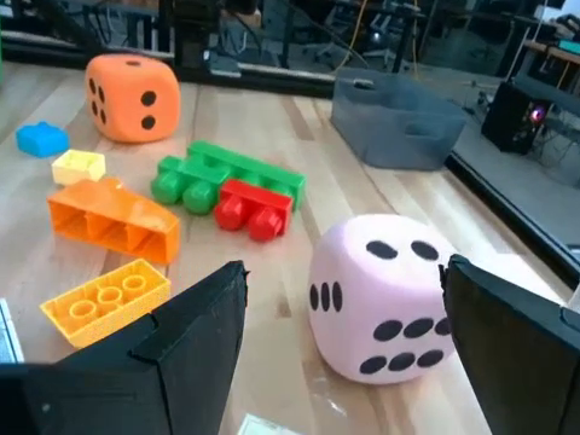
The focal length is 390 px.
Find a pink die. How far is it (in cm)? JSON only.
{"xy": [383, 296], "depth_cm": 20.2}
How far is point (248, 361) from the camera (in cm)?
24.1
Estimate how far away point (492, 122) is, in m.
3.513
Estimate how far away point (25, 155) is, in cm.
38.5
